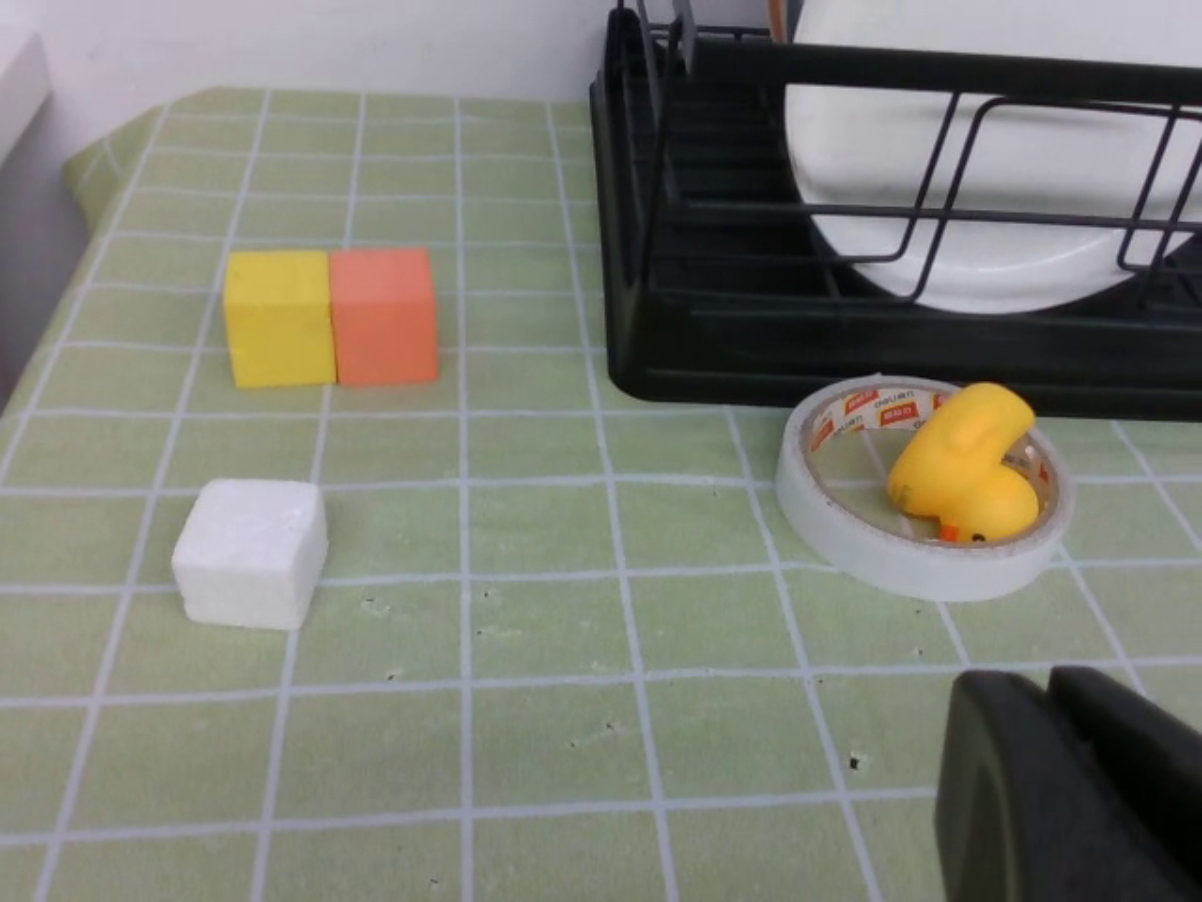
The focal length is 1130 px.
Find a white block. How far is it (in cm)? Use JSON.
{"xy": [252, 549], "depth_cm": 32.9}
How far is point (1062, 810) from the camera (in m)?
0.08
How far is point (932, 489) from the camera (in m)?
0.38
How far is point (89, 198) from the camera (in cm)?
66.0
